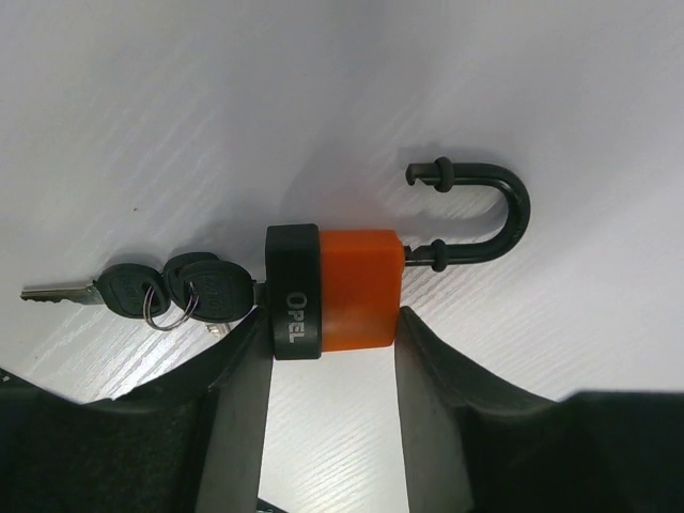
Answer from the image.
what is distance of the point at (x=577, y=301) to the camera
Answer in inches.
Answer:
Somewhere near 6.3 inches.
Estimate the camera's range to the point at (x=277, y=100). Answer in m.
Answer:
Roughly 0.121 metres.
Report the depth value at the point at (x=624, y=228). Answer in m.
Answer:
0.144 metres or so.
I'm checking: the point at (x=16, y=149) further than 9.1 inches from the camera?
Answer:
No
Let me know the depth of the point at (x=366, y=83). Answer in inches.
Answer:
4.7 inches or so.
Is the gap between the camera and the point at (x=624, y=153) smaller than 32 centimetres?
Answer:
Yes
